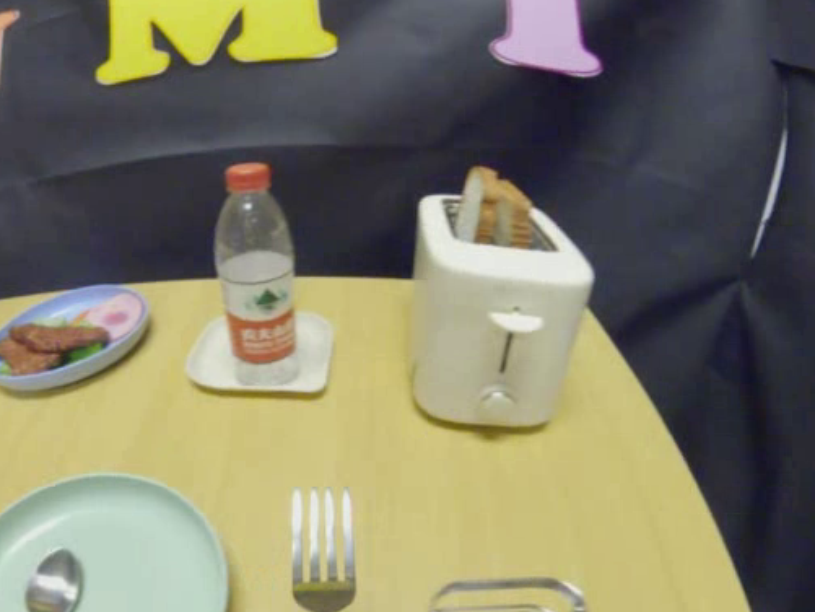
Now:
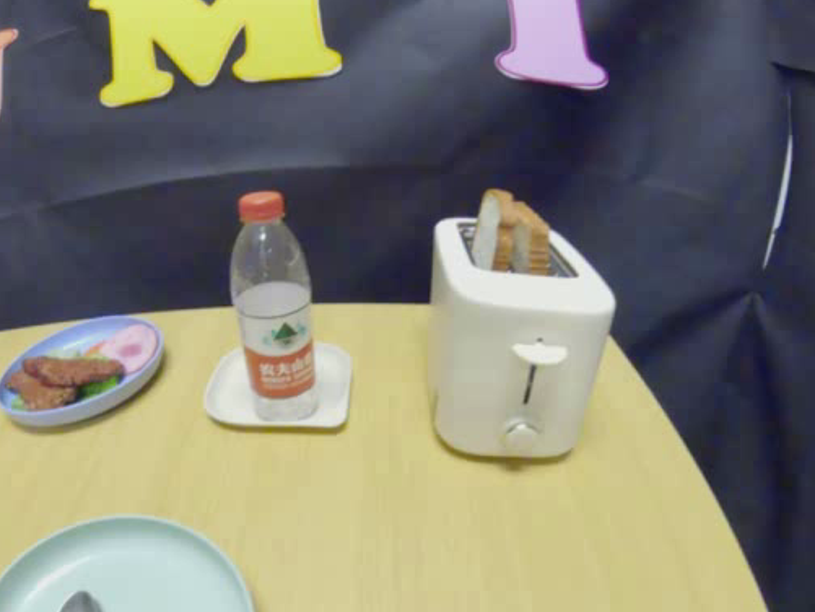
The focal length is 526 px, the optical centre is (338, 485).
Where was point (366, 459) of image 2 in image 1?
[344, 424]
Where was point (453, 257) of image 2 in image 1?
[435, 230]
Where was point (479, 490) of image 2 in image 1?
[454, 456]
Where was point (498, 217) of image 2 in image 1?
[482, 193]
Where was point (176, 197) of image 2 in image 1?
[167, 173]
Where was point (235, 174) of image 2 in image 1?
[225, 151]
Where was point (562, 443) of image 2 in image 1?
[538, 413]
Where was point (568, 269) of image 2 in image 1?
[548, 243]
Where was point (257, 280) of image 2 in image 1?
[241, 249]
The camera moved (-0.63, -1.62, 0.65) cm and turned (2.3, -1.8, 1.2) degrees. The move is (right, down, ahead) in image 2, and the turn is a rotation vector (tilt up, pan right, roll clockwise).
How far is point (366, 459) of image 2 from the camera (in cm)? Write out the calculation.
In image 1: (344, 424)
Lens distortion: too large to triangulate
Estimated depth ~ 44.2 cm
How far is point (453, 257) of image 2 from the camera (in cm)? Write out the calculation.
In image 1: (435, 230)
Lens distortion: too large to triangulate
Estimated depth ~ 36.9 cm
